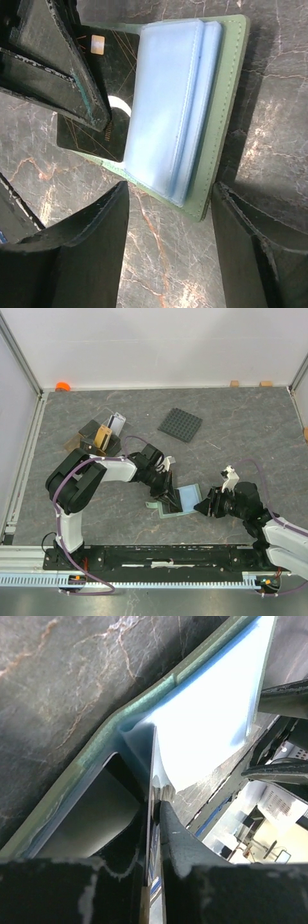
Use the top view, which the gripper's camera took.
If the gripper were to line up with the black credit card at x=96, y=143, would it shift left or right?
left

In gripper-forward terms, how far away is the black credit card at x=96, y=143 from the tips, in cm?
4.7

